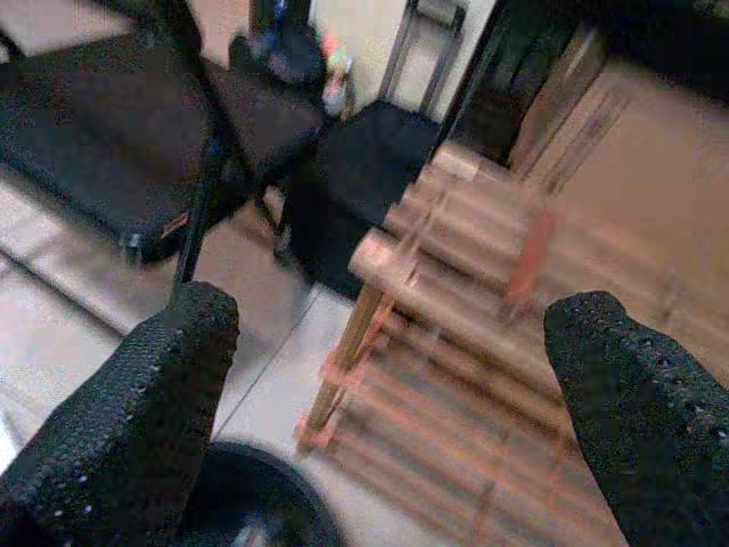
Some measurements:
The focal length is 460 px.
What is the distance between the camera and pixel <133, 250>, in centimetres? About 46 centimetres.
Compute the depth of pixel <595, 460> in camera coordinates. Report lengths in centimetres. About 8 centimetres.
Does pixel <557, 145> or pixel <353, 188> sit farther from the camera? Pixel <353, 188>.
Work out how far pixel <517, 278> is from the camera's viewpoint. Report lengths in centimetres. About 39 centimetres.
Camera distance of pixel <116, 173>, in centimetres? About 50 centimetres.
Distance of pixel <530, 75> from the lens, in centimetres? About 52 centimetres.
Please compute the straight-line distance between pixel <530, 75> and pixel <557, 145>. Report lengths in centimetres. About 9 centimetres.
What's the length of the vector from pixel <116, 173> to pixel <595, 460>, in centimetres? About 54 centimetres.
